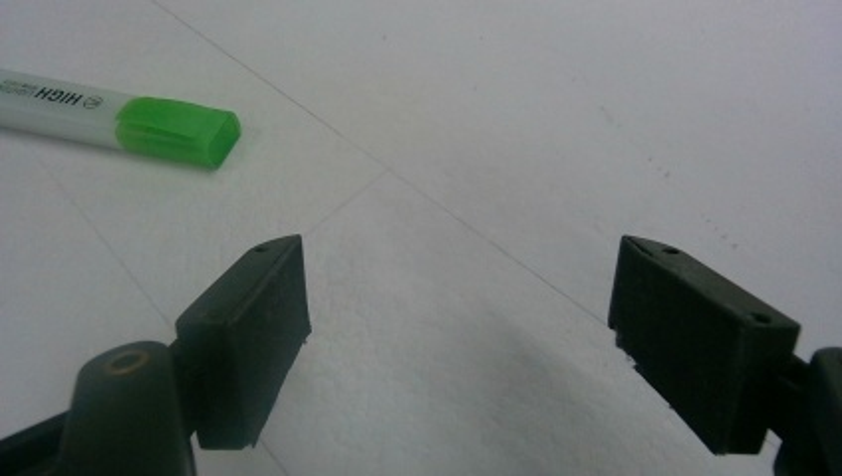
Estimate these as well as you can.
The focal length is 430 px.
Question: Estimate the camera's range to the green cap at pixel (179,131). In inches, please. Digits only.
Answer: 6

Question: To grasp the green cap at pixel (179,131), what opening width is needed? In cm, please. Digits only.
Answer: 2

